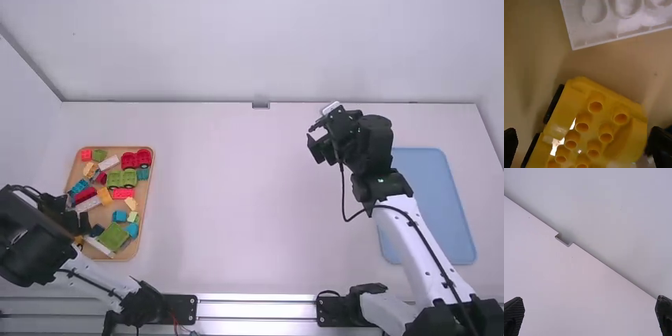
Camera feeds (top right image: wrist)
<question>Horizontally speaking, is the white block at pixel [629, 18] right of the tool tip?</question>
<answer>yep</answer>
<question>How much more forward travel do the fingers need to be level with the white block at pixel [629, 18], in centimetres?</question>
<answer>Something like 0.6cm.</answer>
